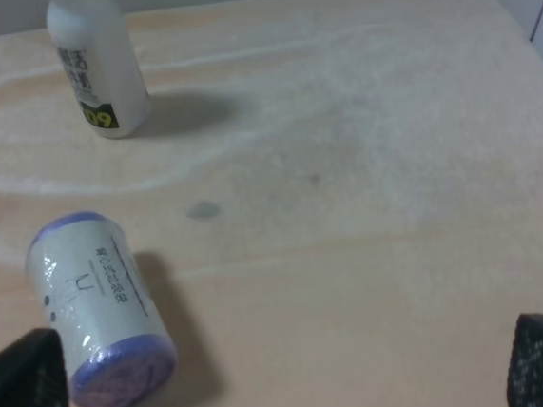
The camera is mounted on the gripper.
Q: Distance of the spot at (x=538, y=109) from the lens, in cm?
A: 50.8
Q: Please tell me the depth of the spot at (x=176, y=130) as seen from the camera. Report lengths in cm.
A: 51.5
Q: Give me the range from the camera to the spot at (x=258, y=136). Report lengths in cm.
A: 50.5
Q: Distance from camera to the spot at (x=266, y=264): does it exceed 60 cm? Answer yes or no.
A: no
